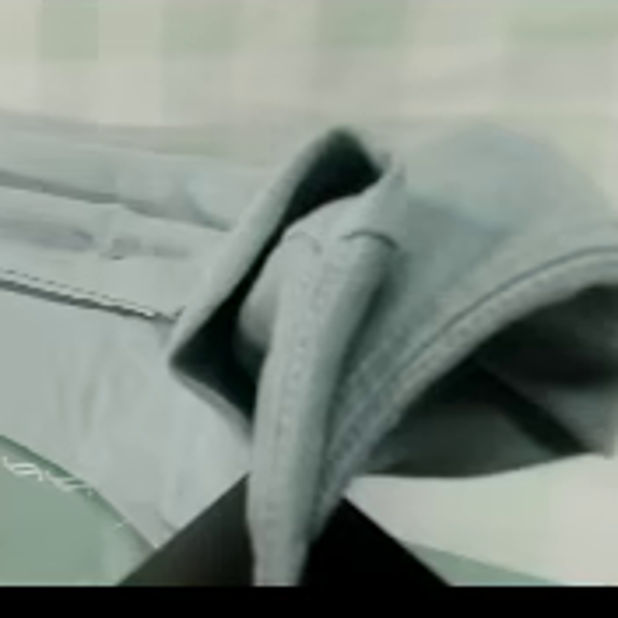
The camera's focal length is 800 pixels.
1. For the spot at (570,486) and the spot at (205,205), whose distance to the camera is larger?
spot at (205,205)
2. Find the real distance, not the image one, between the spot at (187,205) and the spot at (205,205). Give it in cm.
1.0
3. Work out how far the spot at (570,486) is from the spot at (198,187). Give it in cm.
20.2
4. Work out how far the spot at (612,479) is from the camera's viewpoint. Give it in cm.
29.4
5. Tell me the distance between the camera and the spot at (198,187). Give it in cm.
36.7
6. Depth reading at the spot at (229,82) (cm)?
35.6
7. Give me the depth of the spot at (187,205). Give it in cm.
37.2
